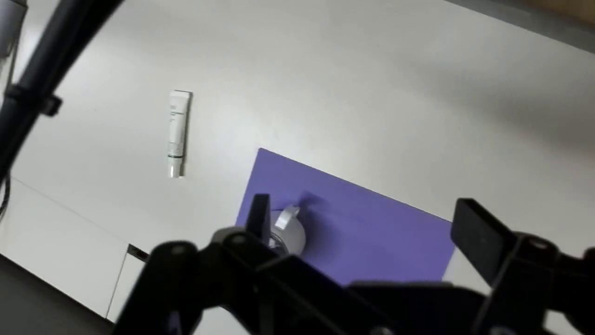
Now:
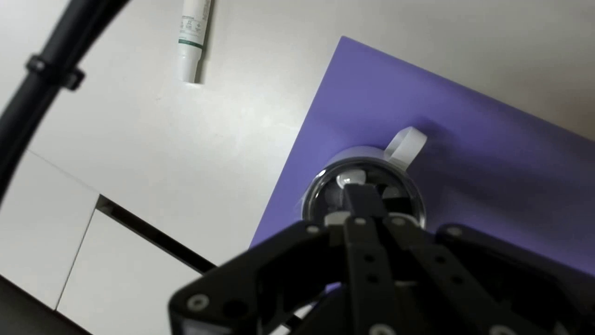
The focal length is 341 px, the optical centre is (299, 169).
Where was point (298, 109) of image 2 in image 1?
[240, 189]
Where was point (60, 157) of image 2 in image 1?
[103, 222]
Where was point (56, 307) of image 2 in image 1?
[105, 317]
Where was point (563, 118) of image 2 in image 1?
[383, 191]
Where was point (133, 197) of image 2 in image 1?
[149, 245]
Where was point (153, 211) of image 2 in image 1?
hidden
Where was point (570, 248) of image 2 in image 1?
[398, 265]
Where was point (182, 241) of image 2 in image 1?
hidden
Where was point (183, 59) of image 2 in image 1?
[171, 165]
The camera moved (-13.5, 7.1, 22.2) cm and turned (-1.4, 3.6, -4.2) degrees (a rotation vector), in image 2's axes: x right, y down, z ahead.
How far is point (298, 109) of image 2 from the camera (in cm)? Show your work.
Same point in image 1: (240, 189)
Lens distortion: small
Without the rotation = (240, 189) rotated by (1.4, -3.6, 4.2) degrees = (217, 176)
Parallax in x = 217 − 298 = -81 px
Pixels from centre = 217 − 299 = -82 px
Depth = (focal length × move right − pixels from centre × move ahead) / parallax = (341 × (-13.5) − (-82) × 22.2) / (-81) = (-4603.5 − (-1820.4)) / (-81) = -2783.1 / (-81) = 34.4 cm
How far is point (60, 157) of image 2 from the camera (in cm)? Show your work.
Same point in image 1: (103, 222)
Lens distortion: small
Without the rotation = (103, 222) rotated by (1.4, -3.6, 4.2) degrees = (71, 200)
Parallax in y = 200 − 157 = 43 px
Pixels from centre = 200 − 169 = 31 px
Depth = (focal length × move down − pixels from centre × move ahead) / parallax = (341 × 7.1 − 31 × 22.2) / 43 = (2421.1 − 688.2) / 43 = 1732.9 / 43 = 40.3 cm
